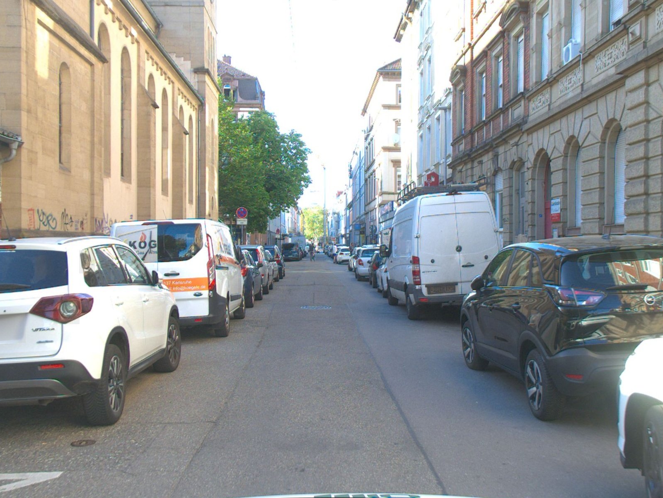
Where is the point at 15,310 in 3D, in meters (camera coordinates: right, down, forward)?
(-2.46, 0.45, 5.20)

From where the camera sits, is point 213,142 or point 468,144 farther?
point 213,142

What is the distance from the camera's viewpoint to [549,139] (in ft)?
56.5

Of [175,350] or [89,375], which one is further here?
[175,350]

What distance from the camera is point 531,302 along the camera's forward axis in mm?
6454

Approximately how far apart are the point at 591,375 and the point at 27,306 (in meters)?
4.59

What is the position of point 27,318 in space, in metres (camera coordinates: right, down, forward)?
(-2.38, 0.52, 5.24)

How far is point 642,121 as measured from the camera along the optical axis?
11875 millimetres

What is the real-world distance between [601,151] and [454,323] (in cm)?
466

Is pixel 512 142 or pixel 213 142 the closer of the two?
pixel 512 142

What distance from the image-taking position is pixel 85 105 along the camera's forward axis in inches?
692

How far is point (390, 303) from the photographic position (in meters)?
18.5

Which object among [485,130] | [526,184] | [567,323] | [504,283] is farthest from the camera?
[485,130]

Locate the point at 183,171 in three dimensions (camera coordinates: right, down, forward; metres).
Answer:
(-6.74, -3.36, 30.47)

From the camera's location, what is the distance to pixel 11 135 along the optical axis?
13227 millimetres

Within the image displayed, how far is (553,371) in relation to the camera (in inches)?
234

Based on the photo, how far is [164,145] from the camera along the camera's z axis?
29.5 metres

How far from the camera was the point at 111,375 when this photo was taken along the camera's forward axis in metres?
5.69

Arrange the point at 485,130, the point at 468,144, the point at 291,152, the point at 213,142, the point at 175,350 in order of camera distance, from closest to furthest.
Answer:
the point at 175,350, the point at 485,130, the point at 468,144, the point at 213,142, the point at 291,152

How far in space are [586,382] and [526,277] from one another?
55.6 inches

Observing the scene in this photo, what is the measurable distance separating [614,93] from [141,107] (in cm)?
1674

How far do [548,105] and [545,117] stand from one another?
0.33 m

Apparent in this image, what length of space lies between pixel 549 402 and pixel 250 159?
38.0 metres
